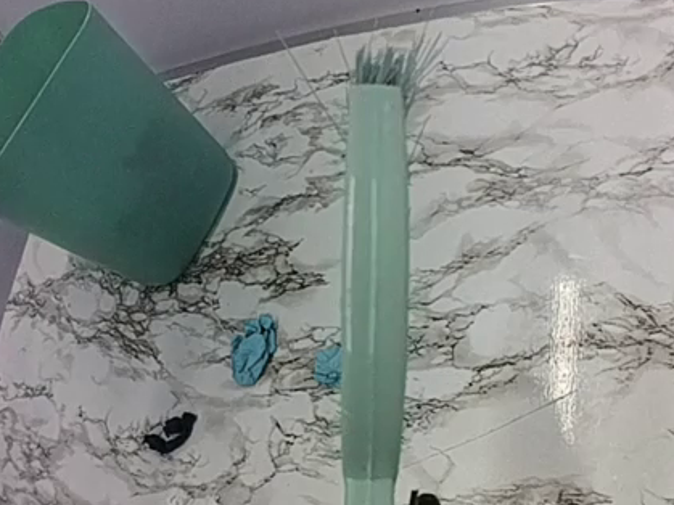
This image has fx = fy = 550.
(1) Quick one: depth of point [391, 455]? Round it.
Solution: Depth: 8 centimetres.
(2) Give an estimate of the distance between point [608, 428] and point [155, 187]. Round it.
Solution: 44 centimetres
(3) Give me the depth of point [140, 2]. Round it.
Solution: It's 68 centimetres away.
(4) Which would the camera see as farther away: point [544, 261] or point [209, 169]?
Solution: point [209, 169]
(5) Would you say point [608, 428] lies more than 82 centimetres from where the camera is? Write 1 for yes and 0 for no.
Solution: 0
